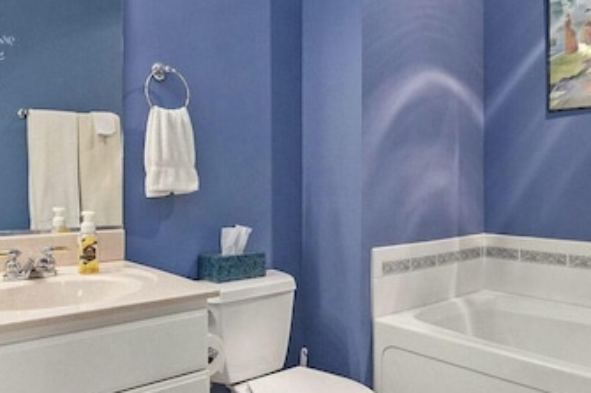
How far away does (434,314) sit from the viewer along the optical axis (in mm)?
2336

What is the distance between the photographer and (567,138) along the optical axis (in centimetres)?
253

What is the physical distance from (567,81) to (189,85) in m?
1.73

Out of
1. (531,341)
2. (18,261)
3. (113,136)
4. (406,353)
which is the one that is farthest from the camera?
(531,341)

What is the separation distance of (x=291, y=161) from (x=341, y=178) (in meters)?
0.23

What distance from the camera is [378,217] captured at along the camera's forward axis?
7.12ft

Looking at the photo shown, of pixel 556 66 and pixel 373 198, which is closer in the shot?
pixel 373 198

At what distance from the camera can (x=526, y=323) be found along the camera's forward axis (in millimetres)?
2497

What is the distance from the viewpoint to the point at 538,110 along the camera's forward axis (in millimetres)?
2604

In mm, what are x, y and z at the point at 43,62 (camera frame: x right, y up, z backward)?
(-808, 430, -1511)

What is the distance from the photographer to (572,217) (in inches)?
99.6

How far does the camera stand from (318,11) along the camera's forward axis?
7.23 feet

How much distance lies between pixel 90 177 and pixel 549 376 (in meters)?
1.61

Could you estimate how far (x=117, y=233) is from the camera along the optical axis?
168cm

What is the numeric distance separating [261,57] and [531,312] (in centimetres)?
168

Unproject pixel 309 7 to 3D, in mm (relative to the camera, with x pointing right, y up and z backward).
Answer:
(44, 818, -2233)

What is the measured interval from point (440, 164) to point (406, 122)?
1.06ft

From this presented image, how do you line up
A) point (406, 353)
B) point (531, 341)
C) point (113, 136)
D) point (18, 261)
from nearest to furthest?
point (18, 261) → point (113, 136) → point (406, 353) → point (531, 341)

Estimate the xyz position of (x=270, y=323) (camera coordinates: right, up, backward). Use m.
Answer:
(-0.10, -0.47, -1.88)

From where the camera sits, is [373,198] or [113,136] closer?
[113,136]

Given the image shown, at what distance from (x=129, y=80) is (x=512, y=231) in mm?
2006

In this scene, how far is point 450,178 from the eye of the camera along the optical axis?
2.55 m

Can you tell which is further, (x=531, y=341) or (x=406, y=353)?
(x=531, y=341)
